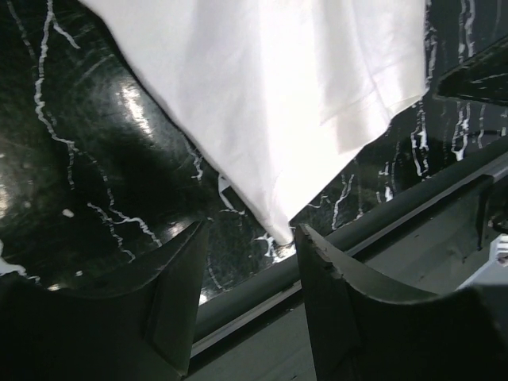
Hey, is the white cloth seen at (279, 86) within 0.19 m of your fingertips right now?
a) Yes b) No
a
